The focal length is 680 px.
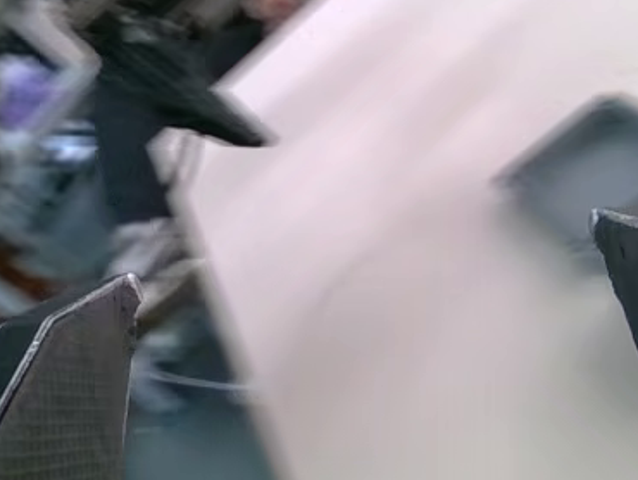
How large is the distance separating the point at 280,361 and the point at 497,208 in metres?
0.141

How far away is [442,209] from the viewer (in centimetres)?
37.4

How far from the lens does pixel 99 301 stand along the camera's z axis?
9.4 cm

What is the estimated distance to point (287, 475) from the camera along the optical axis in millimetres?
311

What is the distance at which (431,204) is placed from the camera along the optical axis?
383 mm

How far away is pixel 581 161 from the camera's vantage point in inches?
13.04

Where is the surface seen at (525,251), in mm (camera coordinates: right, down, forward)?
(98, 5, 321)

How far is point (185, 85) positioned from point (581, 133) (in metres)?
0.202

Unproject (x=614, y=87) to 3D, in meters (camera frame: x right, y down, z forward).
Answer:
(0.161, -0.083, 0.365)

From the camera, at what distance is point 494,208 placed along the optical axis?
35.2 centimetres

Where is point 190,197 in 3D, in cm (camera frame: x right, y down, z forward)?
(-10.3, -3.4, 54.7)

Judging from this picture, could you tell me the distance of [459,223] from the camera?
0.359m

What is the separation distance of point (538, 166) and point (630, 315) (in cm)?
25.7

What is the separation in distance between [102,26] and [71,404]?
0.725 ft

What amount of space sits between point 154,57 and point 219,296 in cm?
20.4

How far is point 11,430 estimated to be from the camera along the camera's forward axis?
6.6cm

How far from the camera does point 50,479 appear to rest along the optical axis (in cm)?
7.2
